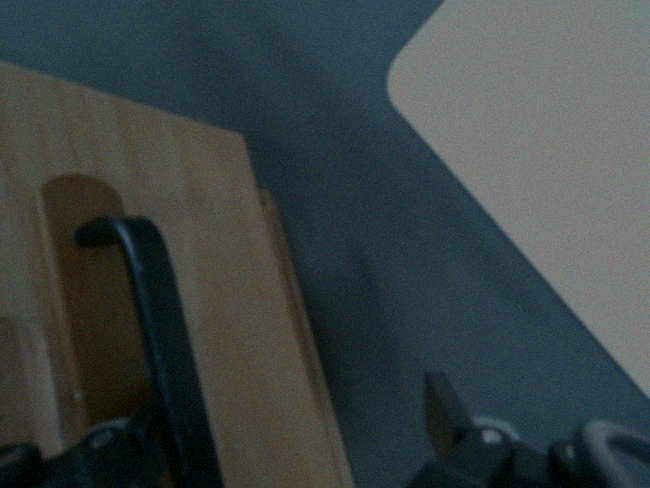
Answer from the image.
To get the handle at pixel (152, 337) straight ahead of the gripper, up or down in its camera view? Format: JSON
{"value": "up"}

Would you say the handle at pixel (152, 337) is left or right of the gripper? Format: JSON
{"value": "left"}

